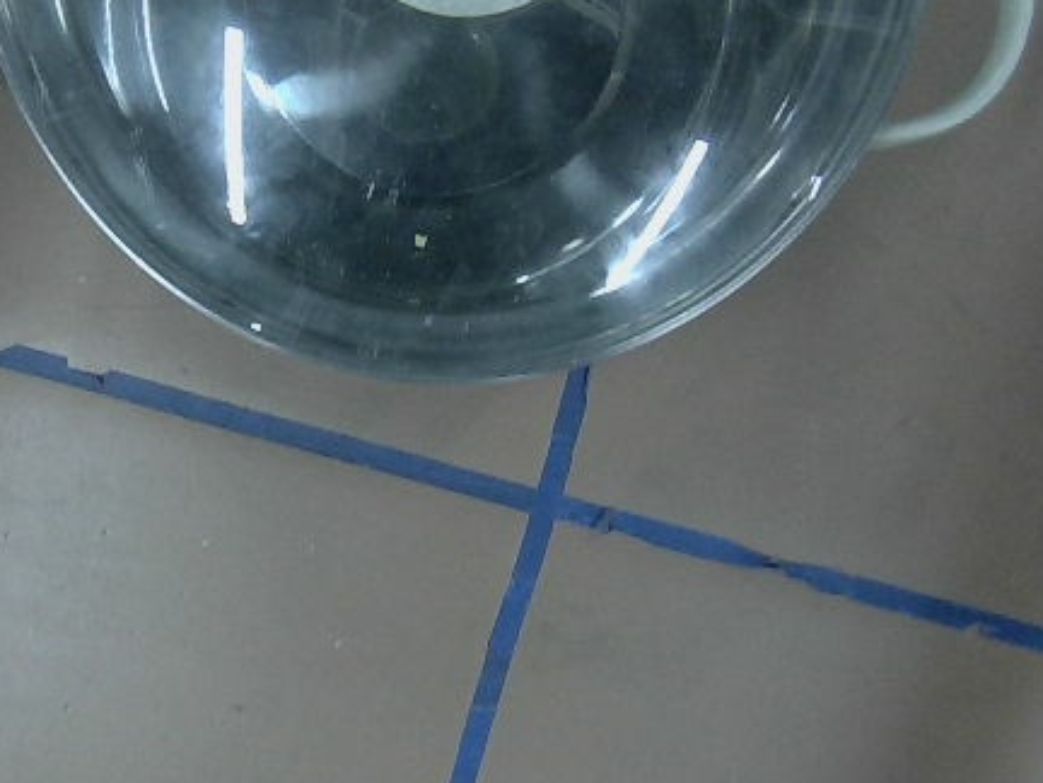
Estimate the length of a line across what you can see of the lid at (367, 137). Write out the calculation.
Actual size ≈ 20.6 cm
Edge pixels: (42, 137), (867, 137)
Size in the image = 867 − 42 = 825 px
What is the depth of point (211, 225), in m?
0.30
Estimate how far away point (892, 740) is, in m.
0.44
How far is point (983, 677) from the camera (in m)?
0.44
